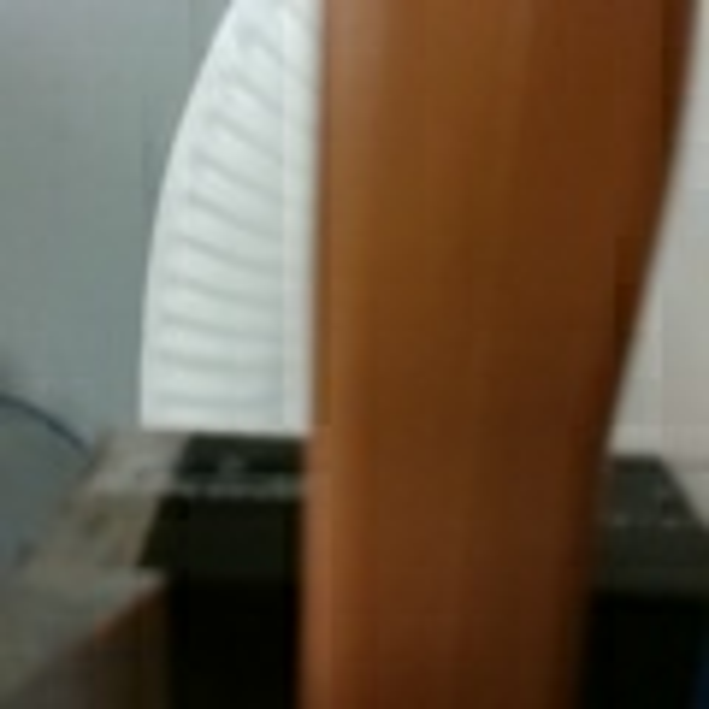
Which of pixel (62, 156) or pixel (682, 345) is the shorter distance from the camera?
pixel (682, 345)
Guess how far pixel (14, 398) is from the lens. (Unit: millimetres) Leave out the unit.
275
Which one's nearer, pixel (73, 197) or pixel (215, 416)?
pixel (215, 416)
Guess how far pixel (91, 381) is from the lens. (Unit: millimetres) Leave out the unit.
252
